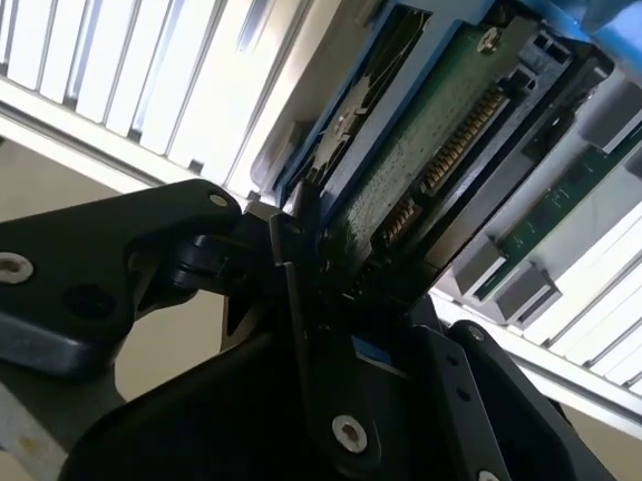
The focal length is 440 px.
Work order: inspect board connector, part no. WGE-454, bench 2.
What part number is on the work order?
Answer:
WGE-454
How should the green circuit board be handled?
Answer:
By its edges, with anti-static protection
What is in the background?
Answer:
White slatted racks or trays
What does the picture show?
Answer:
A black robotic gripper reaches toward green circuit boards and connectors held in a blue frame, with white slatted structures behind.
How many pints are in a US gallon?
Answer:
8 pints
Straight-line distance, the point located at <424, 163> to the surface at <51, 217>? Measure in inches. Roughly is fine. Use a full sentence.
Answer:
In the real scene, the point located at <424, 163> and the surface at <51, 217> are separated by 3 inches, point to point.
